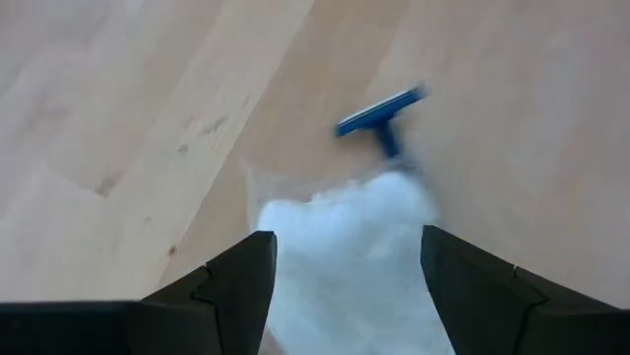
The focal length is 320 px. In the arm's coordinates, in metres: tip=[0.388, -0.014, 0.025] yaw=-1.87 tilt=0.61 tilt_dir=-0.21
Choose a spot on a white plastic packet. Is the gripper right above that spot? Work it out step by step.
White plastic packet: at (355, 245)
Where the gripper would land: (346, 240)
Offset right in the image ≈ 0.004 m
Offset up in the image ≈ -0.002 m
Image right, in the arm's axes = (cos(yaw), sin(yaw)) = (cos(-1.87), sin(-1.87)) = (-0.295, -0.956)
Image up, in the arm's axes = (-sin(yaw), cos(yaw)) = (0.956, -0.295)
Move = offset right * image right + offset up * image up = 0.004 * (-0.295, -0.956) + (-0.002) * (0.956, -0.295) = (-0.003, -0.003) m
New position = tip + move = (0.388, -0.014) + (-0.003, -0.003) = (0.385, -0.017) m
Distance to move = sqrt((-0.003)^2 + (-0.003)^2) = 0.004 m
Lined up (within 0.02 m)? 0.004 < 0.02, so yes
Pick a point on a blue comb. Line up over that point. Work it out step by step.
Blue comb: at (379, 112)
Where the gripper would land: (346, 240)
Offset right in the image ≈ 0.015 m
Offset up in the image ≈ 0.055 m
Image right, in the arm's axes = (cos(yaw), sin(yaw)) = (cos(-1.87), sin(-1.87)) = (-0.295, -0.956)
Image up, in the arm's axes = (-sin(yaw), cos(yaw)) = (0.956, -0.295)
Move = offset right * image right + offset up * image up = 0.015 * (-0.295, -0.956) + 0.055 * (0.956, -0.295) = (0.048, -0.031) m
New position = tip + move = (0.388, -0.014) + (0.048, -0.031) = (0.436, -0.045) m
Distance to move = sqrt(0.048^2 + (-0.031)^2) = 0.057 m
Already lined up (within 0.02 m)? 0.057 >= 0.02, so no
